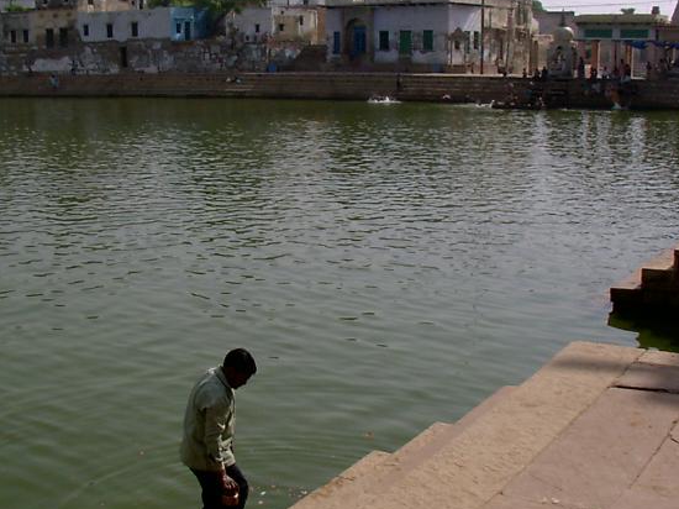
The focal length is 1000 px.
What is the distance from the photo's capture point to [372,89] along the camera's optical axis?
53.8 m

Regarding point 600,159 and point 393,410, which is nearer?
point 393,410

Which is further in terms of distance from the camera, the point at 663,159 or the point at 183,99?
the point at 183,99

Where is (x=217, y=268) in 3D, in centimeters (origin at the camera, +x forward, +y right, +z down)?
(1468, -179, 21)

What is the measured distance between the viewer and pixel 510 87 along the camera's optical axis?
49237mm

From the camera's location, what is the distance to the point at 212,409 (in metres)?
5.74

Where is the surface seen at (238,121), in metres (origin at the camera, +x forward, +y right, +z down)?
(42.26, -4.26, -5.62)

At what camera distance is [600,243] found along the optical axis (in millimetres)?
16706

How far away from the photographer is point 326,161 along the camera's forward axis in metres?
28.3

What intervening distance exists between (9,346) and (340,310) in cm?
396

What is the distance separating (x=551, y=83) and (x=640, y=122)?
8519 millimetres

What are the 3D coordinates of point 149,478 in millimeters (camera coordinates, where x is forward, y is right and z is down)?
(7829, -1487, 1758)

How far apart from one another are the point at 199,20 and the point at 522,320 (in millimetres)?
59715

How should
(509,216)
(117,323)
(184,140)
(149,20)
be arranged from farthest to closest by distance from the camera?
(149,20) → (184,140) → (509,216) → (117,323)

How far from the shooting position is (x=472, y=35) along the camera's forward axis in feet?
194

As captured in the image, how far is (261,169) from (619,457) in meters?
21.0

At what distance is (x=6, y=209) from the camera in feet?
66.2

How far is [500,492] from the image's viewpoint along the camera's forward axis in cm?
568

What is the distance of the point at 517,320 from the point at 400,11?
49232mm

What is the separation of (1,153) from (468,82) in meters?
26.7

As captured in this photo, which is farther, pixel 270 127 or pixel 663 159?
pixel 270 127

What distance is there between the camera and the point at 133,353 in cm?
1078

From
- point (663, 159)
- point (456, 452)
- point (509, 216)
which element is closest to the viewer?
point (456, 452)
